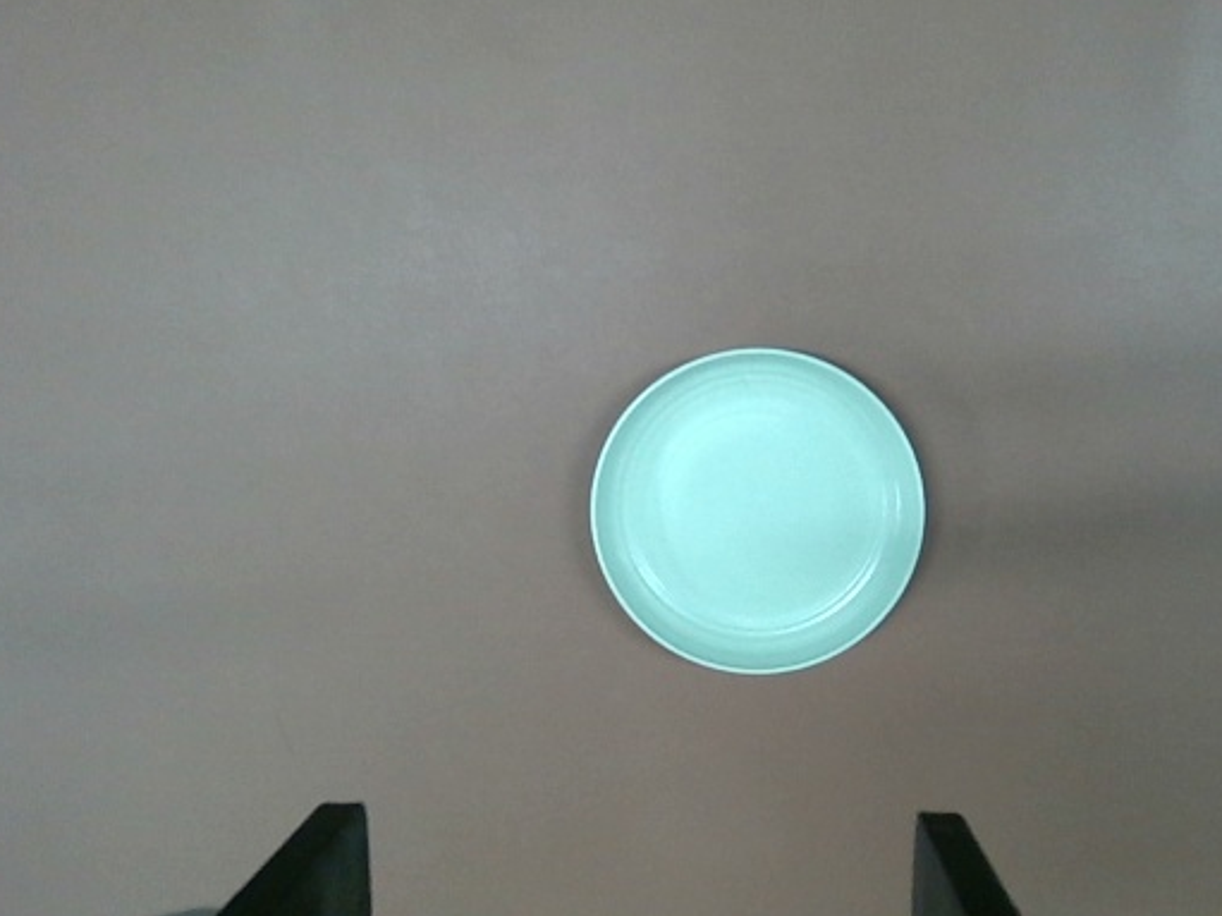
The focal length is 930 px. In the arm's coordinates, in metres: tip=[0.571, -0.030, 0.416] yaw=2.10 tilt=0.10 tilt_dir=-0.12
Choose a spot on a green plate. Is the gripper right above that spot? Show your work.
Green plate: pixel (759, 510)
Spot straight below the gripper: (723, 496)
Offset right in the picture: about 0.021 m
Offset up in the picture: about -0.009 m
Picture right, in the arm's axes = (cos(yaw), sin(yaw)) = (cos(2.10), sin(2.10)) = (-0.505, 0.863)
Picture up, in the arm's axes = (-sin(yaw), cos(yaw)) = (-0.863, -0.505)
Move = offset right * picture right + offset up * picture up = 0.021 * (-0.505, 0.863) + (-0.009) * (-0.863, -0.505) = (-0.003, 0.023) m
Goal = tip + move = (0.571, -0.030) + (-0.003, 0.023) = (0.568, -0.007) m
Distance to move = sqrt((-0.003)^2 + 0.023^2) = 0.023 m
Lined up (within 0.02 m)? 0.023 >= 0.02, so no
